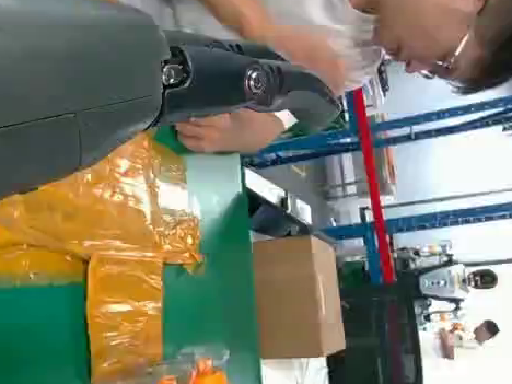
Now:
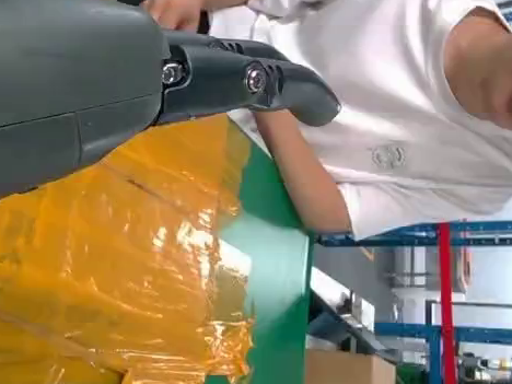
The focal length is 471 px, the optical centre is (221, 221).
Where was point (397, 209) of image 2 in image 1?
hidden
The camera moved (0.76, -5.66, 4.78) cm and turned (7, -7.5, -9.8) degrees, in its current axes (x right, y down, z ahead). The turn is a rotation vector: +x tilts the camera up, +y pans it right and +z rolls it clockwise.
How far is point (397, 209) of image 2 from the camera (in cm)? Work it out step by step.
Same point in image 1: hidden, so can't triangulate
Depth by eye ≈ 71.6 cm
